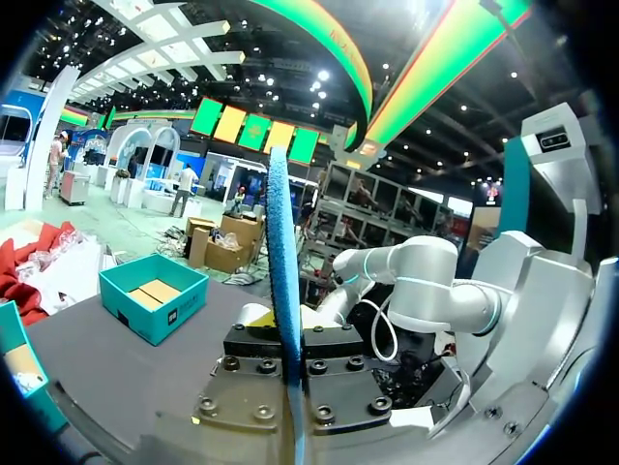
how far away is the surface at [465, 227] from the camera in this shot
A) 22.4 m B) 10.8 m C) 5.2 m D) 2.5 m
C
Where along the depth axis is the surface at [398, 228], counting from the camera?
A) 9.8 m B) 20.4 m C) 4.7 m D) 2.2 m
D
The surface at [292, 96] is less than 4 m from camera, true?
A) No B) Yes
A
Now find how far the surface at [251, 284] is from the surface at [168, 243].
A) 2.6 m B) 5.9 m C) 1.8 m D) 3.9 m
C
